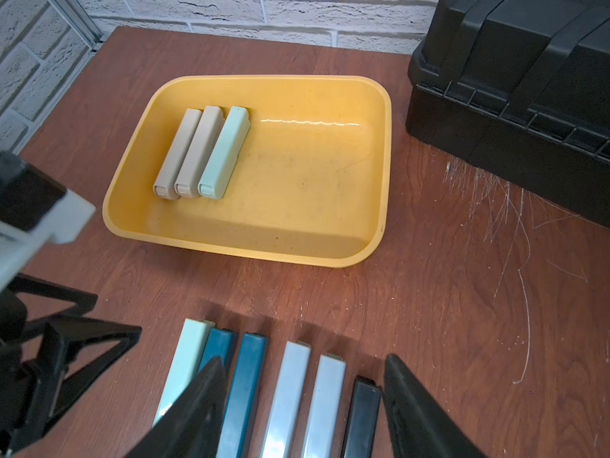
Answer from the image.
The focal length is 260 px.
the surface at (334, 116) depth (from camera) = 395 mm.
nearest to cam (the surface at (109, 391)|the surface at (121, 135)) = The surface at (109, 391).
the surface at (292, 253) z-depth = 342 mm.
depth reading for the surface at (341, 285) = 322 mm.
